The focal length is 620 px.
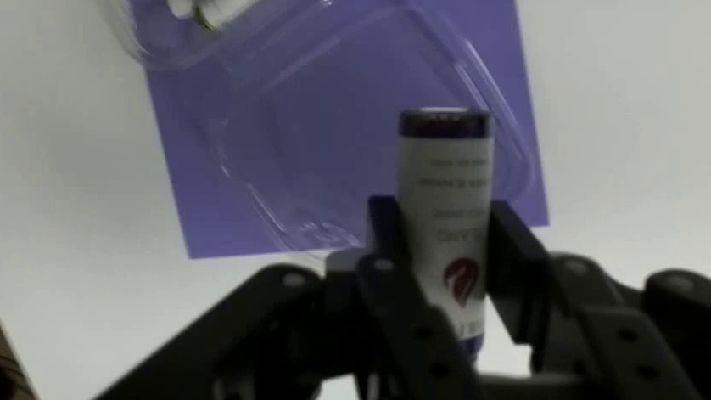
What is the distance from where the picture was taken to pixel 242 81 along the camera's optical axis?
413 mm

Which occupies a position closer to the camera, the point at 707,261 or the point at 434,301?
the point at 434,301

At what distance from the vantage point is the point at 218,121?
0.43 m

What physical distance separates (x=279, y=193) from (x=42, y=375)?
1.034 ft

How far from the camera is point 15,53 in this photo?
48.0cm

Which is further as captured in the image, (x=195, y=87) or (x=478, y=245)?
(x=195, y=87)

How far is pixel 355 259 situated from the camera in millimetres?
132

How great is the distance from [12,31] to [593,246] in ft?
1.48

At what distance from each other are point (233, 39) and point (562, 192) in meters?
0.23

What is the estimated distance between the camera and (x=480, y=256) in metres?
0.16

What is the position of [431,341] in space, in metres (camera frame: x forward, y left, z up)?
(0.097, -0.011, -0.022)

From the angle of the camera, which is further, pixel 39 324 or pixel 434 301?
pixel 39 324

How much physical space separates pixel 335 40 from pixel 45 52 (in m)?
0.24

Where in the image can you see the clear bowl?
(167, 52)

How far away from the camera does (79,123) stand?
1.557 feet

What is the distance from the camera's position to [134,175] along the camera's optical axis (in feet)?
1.53

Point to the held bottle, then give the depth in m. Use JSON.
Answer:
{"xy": [444, 200], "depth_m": 0.155}

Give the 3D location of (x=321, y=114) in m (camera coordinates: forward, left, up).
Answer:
(0.400, 0.022, 0.056)

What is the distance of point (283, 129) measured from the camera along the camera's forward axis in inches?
16.21
